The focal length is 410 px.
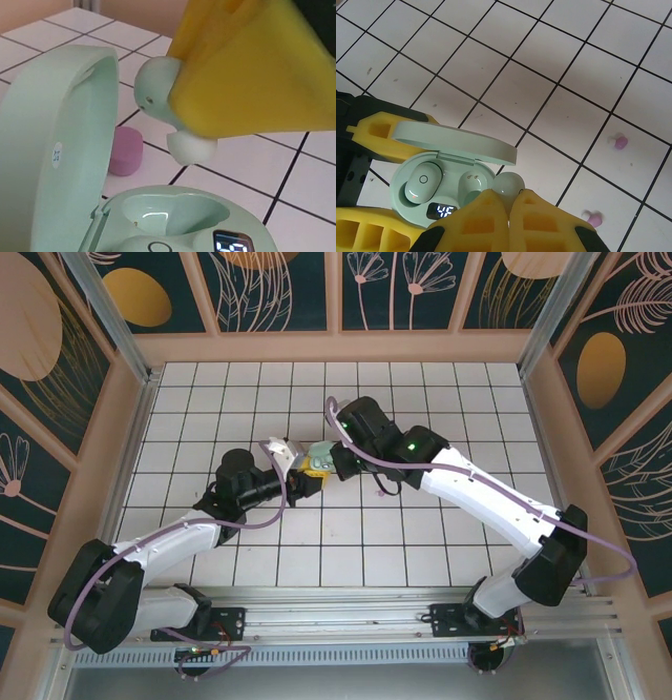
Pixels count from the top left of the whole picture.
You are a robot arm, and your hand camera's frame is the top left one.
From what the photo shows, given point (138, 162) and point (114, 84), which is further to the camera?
point (138, 162)

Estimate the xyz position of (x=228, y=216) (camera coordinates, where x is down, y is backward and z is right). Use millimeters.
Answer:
(21, -95, 14)

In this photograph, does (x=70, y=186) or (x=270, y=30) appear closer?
(x=270, y=30)

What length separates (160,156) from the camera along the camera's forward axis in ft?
1.50

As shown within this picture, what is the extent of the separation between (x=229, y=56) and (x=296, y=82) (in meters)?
0.01

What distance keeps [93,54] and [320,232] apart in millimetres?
374

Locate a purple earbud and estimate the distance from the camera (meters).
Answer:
[125, 151], 0.417 meters

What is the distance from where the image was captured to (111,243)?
3.09 inches

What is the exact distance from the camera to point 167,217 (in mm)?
101

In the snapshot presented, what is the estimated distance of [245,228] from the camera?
3.52 inches

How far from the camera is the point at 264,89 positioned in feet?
0.26

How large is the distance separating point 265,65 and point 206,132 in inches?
0.98

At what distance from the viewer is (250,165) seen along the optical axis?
46.3 cm

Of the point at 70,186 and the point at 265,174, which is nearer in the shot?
the point at 70,186

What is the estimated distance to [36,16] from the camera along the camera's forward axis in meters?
0.76

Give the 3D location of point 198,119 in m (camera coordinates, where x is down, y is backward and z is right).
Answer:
(-0.001, -0.092, 0.007)

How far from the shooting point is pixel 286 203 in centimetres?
41.9

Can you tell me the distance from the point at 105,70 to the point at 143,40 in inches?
25.14
